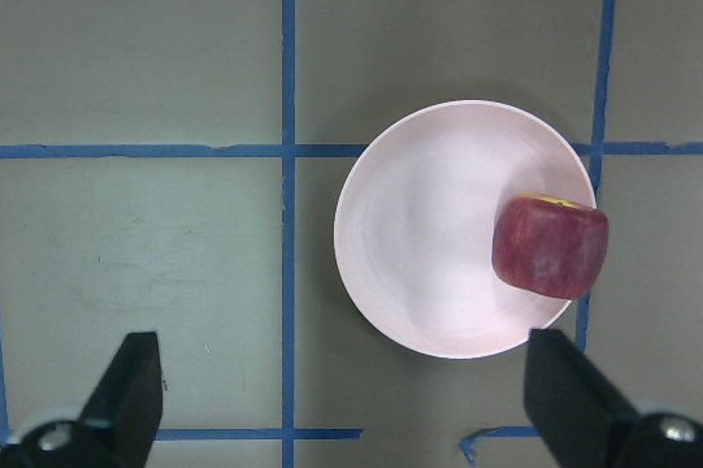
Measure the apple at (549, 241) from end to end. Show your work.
Physical span ≈ 6.6 cm
Edge pixels: (535, 291), (562, 199)
Apparent span = sqrt((562 - 535)^2 + (291 - 199)^2) = 96 px
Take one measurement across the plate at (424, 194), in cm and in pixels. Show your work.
Physical span ≈ 19.6 cm
Edge pixels: (427, 354), (493, 101)
Apparent span = sqrt((493 - 427)^2 + (354 - 101)^2) = 261 px
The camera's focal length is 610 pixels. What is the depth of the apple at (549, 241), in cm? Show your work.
Depth = focal length * physical span / apparent span = 610 * 6.6 / 96 = 41.9 cm
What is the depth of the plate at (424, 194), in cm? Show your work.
Depth = focal length * physical span / apparent span = 610 * 19.6 / 261 = 45.8 cm
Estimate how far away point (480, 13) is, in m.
0.451
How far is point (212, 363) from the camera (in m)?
0.495
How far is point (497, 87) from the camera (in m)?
0.460
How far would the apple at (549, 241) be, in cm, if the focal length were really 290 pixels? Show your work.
Depth = focal length * physical span / apparent span = 290 * 6.6 / 96 = 19.9 cm
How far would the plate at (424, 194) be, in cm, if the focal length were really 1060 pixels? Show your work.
Depth = focal length * physical span / apparent span = 1060 * 19.6 / 261 = 79.6 cm
